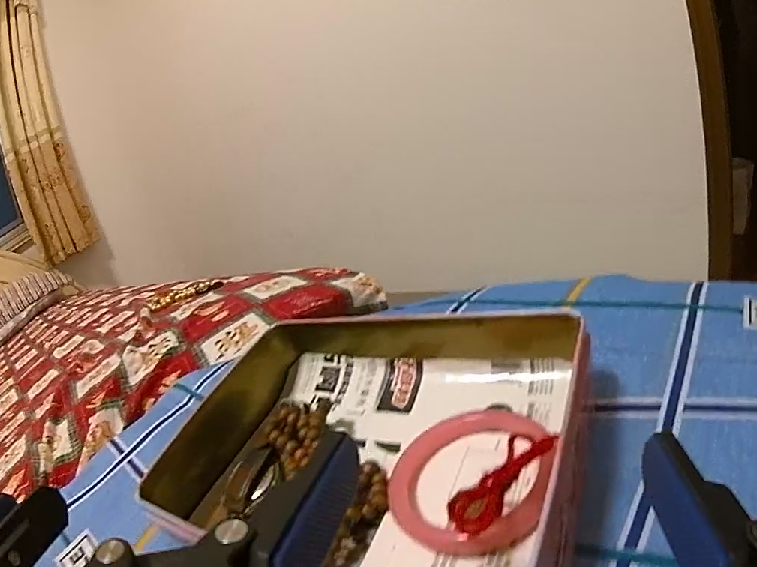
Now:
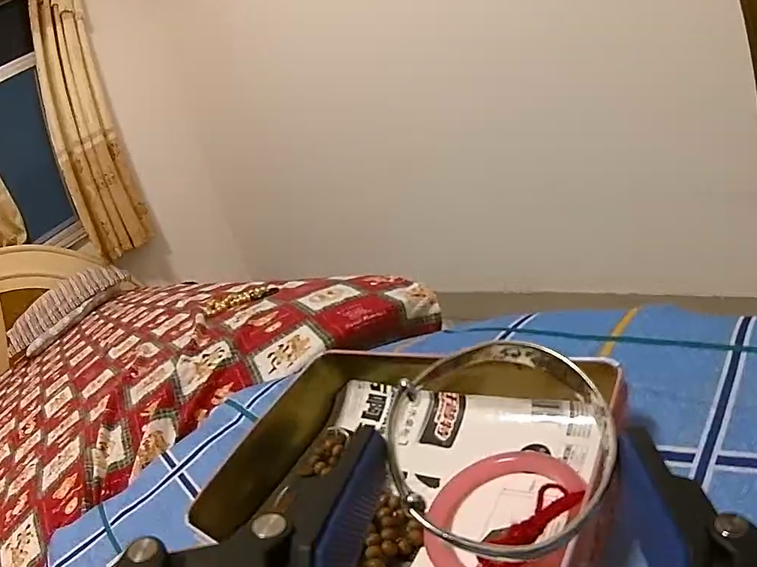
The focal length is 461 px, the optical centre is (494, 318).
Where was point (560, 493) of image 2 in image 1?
[528, 448]
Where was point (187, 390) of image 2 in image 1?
[133, 380]
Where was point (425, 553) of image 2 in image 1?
[390, 518]
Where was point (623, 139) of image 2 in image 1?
[565, 138]
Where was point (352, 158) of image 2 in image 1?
[294, 159]
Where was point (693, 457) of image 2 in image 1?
[660, 407]
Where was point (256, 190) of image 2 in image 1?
[198, 193]
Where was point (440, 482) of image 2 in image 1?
[400, 447]
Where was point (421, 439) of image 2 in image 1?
[378, 407]
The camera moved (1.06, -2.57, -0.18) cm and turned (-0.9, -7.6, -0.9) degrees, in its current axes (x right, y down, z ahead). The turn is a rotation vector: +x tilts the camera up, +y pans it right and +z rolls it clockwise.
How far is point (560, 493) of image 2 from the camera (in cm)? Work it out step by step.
Match in image 1: (528, 448)
Lens distortion: too large to triangulate
Depth by eye ≈ 20.8 cm
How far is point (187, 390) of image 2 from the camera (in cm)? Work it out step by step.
Match in image 1: (133, 380)
Lens distortion: too large to triangulate
Depth by eye ≈ 41.5 cm
